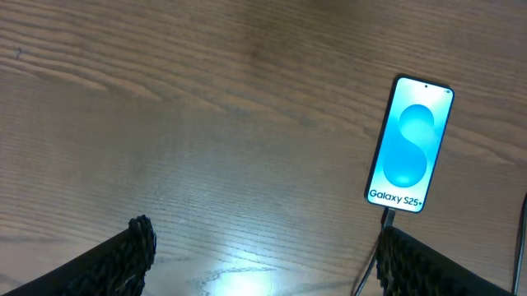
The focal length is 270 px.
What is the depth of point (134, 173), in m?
0.310
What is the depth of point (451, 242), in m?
0.345
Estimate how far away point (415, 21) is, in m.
0.317
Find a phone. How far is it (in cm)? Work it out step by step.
Pixel: (422, 98)
Opposite edges: (392, 207), (426, 80)
Size in pixels = √((426 - 392)² + (207 - 80)²) = 131 px
Actual size ≈ 15.8 cm
Distance = focal length · actual size / size in pixels = 270 · 15.8 / 131 = 32.6 cm
